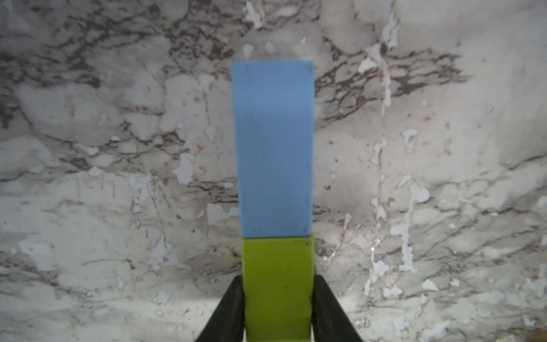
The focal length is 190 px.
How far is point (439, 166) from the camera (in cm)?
9.1
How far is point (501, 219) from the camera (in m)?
0.097
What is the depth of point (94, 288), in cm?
9.8
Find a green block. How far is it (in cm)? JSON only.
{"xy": [278, 281], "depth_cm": 7.9}
